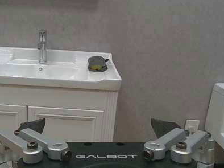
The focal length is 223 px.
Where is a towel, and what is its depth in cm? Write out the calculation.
Position in the image: (97, 63)
Edge pixels: (87, 63), (107, 64)
Apparent span = sqrt((107 - 87)^2 + (64 - 63)^2) = 20 px
Physical span ≈ 10.3 cm
Distance from the camera = focal length * physical span / apparent span = 223 * 10.3 / 20 = 114.8 cm
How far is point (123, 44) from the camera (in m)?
1.364
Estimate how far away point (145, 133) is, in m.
1.511
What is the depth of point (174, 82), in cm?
142.1
